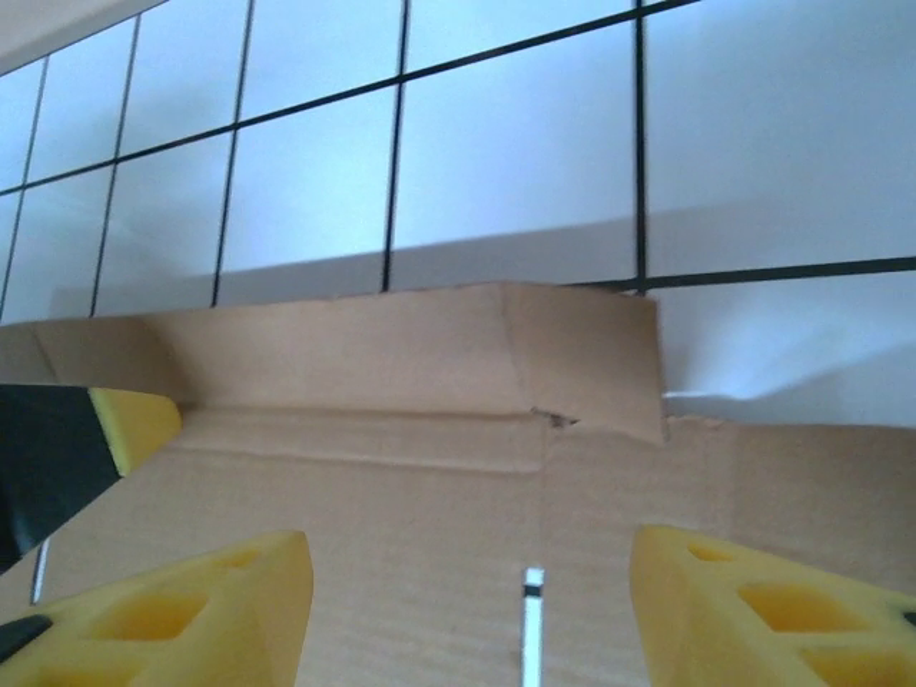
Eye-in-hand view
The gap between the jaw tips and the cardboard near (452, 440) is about 4.4 in.
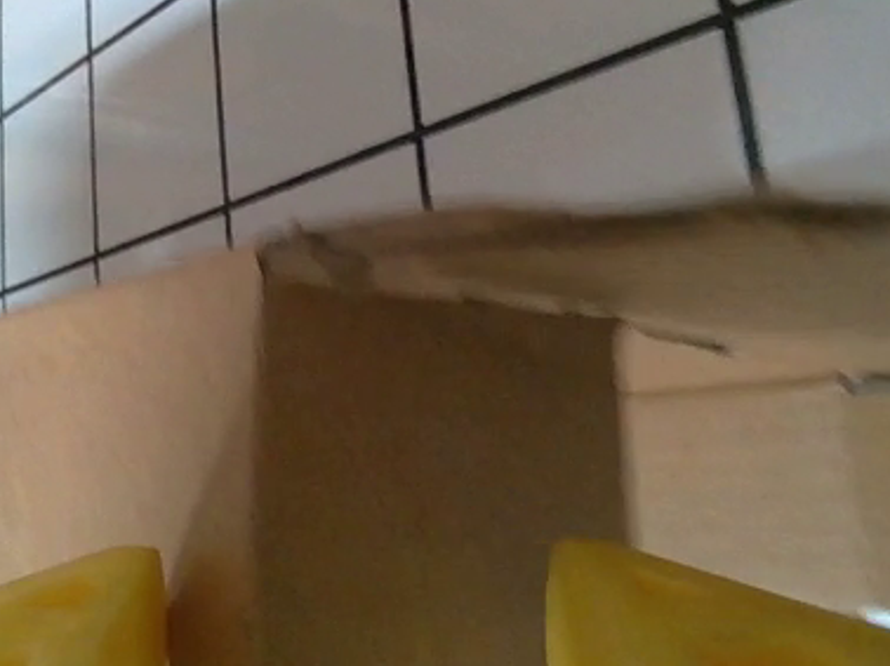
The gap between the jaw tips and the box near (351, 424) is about 0.7 in.
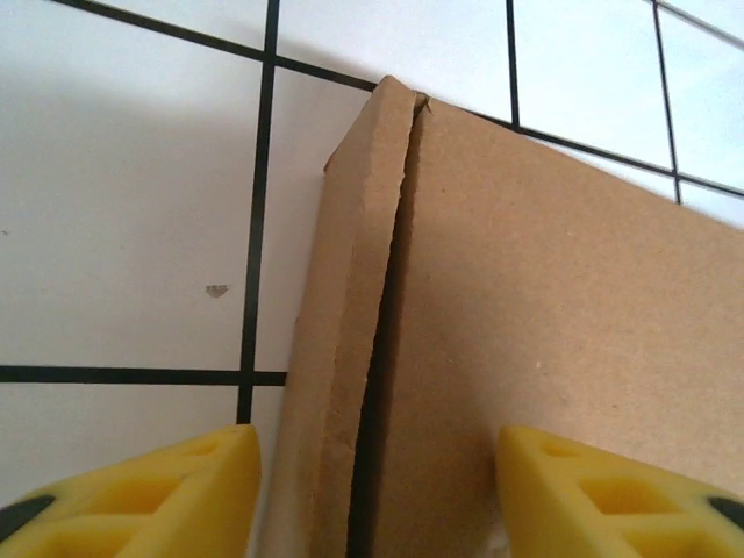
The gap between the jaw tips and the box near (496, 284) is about 1.7 in.
